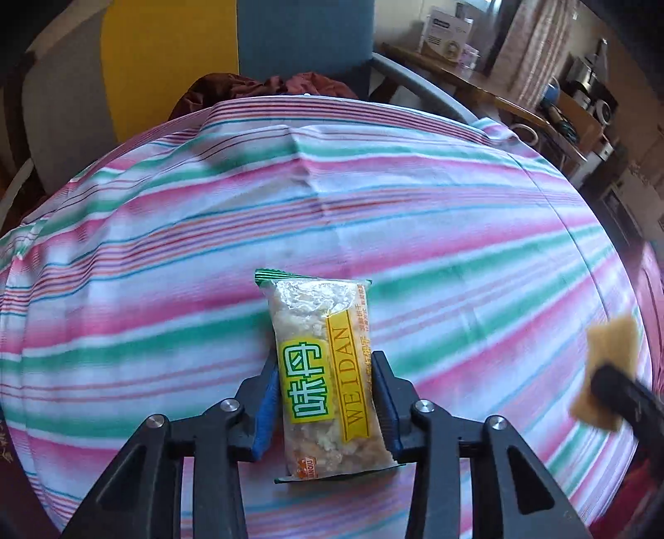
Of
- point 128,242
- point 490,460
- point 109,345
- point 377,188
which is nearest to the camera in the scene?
point 490,460

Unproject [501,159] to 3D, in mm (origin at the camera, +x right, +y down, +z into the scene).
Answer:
(245, -181, 260)

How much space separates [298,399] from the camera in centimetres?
9.9

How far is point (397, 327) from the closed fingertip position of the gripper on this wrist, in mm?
44

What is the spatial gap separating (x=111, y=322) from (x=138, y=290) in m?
0.03

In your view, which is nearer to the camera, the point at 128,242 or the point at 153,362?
the point at 153,362

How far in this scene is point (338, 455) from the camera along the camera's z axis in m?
0.09

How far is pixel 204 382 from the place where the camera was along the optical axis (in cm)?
11.4

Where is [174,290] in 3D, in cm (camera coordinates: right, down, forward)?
(-9.1, 0.0, 13.4)

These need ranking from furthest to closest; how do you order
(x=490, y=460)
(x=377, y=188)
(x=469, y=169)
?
(x=469, y=169), (x=377, y=188), (x=490, y=460)

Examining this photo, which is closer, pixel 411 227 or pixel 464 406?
pixel 464 406

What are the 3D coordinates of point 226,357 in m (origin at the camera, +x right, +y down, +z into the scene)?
(-0.052, 0.035, 0.122)

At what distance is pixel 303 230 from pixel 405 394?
0.384ft

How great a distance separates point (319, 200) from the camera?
0.17 m

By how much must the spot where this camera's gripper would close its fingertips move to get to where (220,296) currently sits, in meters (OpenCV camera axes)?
(-0.060, -0.031, 0.006)

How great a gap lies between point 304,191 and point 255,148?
2.44 inches

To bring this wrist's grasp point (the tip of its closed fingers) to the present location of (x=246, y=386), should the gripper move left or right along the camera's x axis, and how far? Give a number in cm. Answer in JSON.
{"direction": "left", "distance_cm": 3.0}

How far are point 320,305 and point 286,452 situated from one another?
0.07 m

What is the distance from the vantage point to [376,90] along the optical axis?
2.737ft

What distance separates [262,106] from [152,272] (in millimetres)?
193

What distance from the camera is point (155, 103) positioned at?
41.6cm

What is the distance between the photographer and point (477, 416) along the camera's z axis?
0.12 m

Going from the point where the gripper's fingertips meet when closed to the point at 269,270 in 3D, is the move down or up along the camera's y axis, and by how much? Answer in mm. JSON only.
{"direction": "up", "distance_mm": 45}

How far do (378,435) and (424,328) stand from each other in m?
0.07

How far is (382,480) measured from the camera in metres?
0.10

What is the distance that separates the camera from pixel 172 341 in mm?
121

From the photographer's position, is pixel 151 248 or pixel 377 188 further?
pixel 377 188
